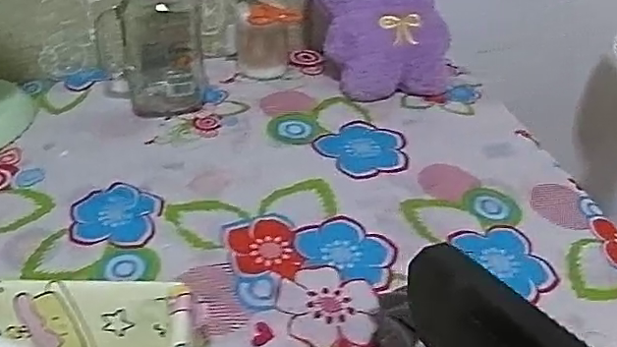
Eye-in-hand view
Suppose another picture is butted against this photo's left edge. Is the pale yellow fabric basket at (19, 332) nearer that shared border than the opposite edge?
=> Yes
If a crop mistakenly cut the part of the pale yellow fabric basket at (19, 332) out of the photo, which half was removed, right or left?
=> Left
